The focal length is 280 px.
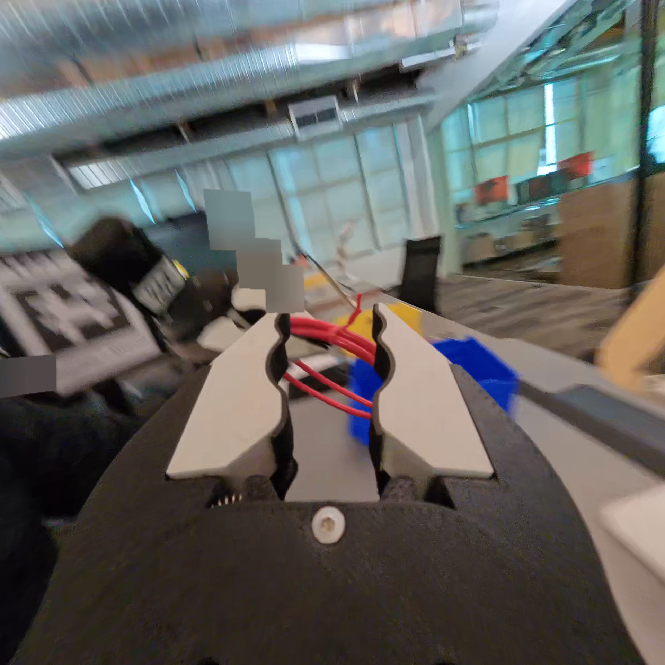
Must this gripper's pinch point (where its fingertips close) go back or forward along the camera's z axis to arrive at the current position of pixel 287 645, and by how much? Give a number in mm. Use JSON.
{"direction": "back", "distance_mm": 115}

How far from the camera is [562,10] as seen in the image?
7.742 feet

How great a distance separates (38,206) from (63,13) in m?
3.104

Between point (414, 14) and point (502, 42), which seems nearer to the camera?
point (414, 14)

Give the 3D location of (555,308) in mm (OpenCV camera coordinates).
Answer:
(2122, -229, 2653)

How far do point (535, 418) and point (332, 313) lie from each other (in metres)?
1.306

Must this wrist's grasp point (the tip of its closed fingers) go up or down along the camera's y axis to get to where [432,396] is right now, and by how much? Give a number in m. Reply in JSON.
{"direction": "down", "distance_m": 0.033}

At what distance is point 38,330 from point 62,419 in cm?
29.2

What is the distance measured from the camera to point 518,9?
2.674m

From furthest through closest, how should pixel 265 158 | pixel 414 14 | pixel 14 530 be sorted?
pixel 265 158 → pixel 414 14 → pixel 14 530

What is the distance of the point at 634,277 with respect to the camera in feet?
4.507

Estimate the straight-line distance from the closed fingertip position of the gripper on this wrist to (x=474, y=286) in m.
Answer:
4.562

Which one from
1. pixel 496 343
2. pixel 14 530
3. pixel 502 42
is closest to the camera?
pixel 14 530

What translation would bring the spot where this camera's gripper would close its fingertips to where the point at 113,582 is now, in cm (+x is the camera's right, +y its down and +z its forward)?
(-3.4, 5.4, -10.9)

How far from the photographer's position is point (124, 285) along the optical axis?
7.95 inches

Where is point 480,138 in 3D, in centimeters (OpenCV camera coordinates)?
(251.1, -330.5, 474.2)

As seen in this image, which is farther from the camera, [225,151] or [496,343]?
[225,151]

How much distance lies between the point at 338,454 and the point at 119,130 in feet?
12.601

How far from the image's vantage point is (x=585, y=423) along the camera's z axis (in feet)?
1.513

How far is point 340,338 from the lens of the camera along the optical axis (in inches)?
6.52

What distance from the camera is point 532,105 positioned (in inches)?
183.20

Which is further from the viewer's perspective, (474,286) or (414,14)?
(474,286)

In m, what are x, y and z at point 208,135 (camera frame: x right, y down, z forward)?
(-1.756, -2.784, 3.945)

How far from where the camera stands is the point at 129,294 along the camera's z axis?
20.7 centimetres

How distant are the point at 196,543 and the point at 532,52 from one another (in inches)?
215.49

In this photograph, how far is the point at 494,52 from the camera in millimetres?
3054

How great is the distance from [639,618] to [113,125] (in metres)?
4.144
